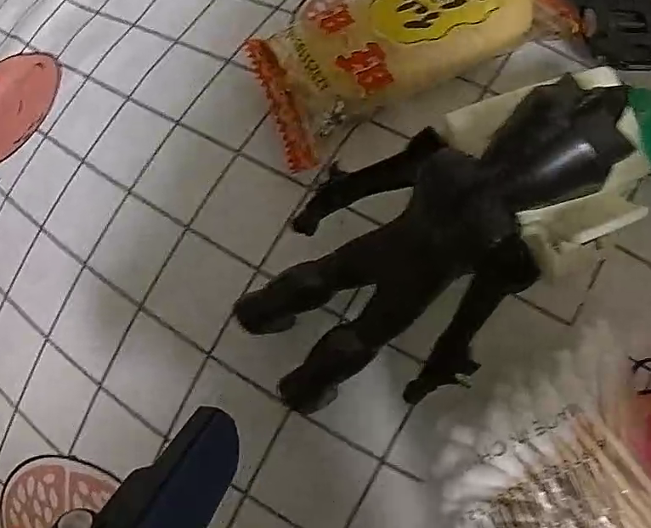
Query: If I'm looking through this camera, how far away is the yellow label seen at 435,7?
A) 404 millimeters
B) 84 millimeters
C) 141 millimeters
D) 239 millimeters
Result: C
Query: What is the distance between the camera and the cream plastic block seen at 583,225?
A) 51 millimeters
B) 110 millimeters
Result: B
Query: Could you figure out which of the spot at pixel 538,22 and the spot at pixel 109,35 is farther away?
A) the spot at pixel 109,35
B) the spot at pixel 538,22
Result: A
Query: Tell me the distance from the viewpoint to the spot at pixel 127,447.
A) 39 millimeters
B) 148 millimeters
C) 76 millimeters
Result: B
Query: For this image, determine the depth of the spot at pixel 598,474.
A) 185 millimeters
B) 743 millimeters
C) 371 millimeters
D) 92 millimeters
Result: D
